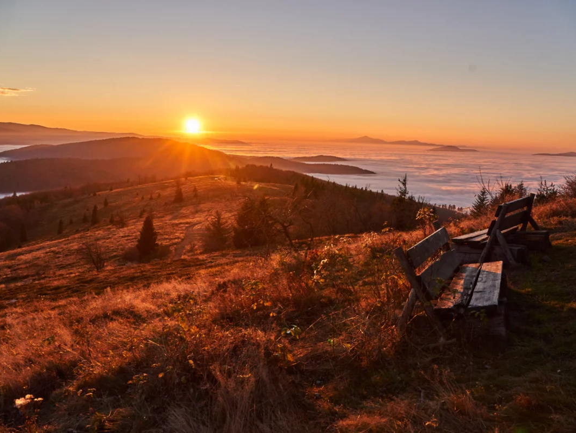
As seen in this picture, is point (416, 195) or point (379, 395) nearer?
point (379, 395)

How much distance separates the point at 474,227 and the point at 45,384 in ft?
37.8

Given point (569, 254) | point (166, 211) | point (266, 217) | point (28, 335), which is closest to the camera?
point (569, 254)

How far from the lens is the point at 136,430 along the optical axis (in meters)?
3.85

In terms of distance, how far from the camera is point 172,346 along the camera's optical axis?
4857 mm

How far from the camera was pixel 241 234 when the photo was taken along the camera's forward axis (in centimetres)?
3436

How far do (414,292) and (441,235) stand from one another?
67.5 inches

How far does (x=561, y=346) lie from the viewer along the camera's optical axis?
14.1ft

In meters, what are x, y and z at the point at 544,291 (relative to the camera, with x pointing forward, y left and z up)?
(5.88, -4.21, -1.23)

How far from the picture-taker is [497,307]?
467 cm

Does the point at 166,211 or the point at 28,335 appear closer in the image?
the point at 28,335

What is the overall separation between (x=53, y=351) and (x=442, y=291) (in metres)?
6.39

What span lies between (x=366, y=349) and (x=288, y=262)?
4.18 m

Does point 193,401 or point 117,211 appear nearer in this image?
point 193,401

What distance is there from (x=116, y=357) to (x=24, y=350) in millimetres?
2848

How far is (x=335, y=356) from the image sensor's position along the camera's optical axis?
4752 millimetres

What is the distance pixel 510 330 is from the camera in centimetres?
474

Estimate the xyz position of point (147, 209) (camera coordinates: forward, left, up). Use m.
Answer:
(73.30, 28.05, 1.37)

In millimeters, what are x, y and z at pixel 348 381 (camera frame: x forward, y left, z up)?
(4269, -709, -1939)

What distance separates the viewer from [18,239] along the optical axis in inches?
3162

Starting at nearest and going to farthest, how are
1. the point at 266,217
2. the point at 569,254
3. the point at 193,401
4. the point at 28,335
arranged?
the point at 193,401
the point at 569,254
the point at 28,335
the point at 266,217

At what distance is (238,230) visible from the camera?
34650mm

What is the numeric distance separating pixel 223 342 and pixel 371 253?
340 centimetres
